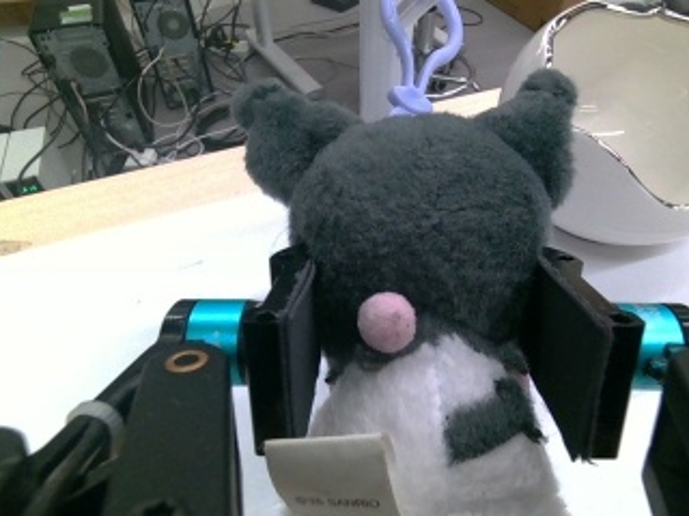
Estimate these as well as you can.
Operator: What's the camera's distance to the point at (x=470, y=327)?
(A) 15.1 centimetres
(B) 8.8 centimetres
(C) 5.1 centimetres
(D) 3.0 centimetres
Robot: B
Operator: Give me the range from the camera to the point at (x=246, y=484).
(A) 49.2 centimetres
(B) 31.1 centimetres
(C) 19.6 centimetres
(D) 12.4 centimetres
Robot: C
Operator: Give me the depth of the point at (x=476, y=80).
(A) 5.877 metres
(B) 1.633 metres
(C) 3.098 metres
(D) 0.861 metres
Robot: B
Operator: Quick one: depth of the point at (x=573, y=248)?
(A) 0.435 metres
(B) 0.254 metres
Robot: B
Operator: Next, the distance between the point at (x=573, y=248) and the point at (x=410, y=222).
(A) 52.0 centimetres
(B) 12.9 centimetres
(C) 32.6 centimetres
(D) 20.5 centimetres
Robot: D
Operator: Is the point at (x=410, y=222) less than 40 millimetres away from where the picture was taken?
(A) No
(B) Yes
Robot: A
